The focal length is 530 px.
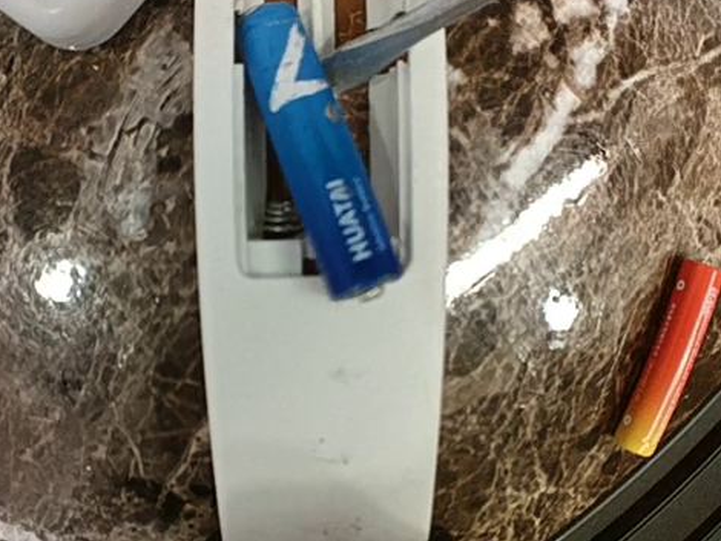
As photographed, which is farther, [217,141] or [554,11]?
[554,11]

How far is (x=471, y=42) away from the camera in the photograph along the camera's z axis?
0.09m

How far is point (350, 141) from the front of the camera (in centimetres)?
6.7

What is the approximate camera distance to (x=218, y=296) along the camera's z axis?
0.07 metres

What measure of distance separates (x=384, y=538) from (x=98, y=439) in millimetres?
58

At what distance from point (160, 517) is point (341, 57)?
0.307 feet

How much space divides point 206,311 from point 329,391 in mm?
21

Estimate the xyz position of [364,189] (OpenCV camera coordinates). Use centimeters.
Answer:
(0.1, -1.0, 6.6)

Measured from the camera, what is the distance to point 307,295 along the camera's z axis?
7.1 centimetres

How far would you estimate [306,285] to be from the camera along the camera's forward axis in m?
0.07

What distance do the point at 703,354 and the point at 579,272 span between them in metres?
0.04

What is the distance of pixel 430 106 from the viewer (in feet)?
0.23

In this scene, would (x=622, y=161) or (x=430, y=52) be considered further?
(x=622, y=161)

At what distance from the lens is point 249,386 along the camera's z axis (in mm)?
72

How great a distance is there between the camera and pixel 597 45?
93 millimetres

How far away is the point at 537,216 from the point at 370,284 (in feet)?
0.15

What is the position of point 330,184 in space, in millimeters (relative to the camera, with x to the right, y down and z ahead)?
(-4, -11, 65)

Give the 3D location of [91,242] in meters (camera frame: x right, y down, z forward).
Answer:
(-0.048, -0.005, 0.086)

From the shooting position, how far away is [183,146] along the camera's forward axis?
8.6 cm

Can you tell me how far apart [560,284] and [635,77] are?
0.05m
